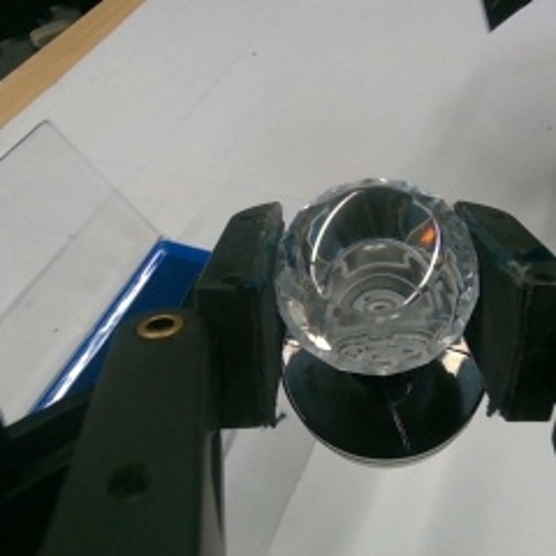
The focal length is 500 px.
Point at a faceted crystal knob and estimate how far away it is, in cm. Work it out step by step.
Location: (378, 269)
Opposite edges: (377, 181), (377, 374)
Size in the image = 374 − 181 = 193 px
Physical size ≈ 3.6 cm
Depth = focal length × physical size ÷ size in the image = 500 × 3.6 ÷ 193 = 9.3 cm
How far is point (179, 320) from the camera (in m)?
0.079
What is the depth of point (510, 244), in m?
0.091
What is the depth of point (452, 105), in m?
0.359
